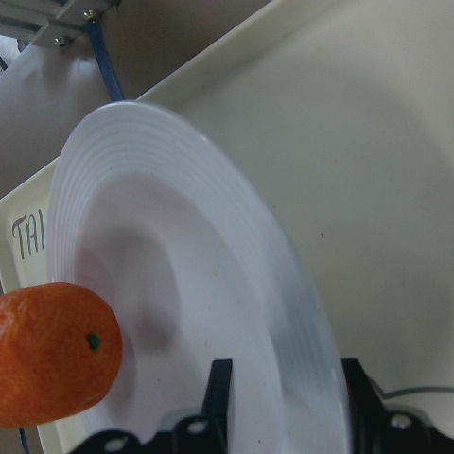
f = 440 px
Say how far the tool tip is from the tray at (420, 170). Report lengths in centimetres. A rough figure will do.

~9 centimetres

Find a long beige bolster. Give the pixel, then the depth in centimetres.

no long beige bolster visible

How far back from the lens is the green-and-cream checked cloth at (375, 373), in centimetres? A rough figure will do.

not found

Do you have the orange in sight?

yes

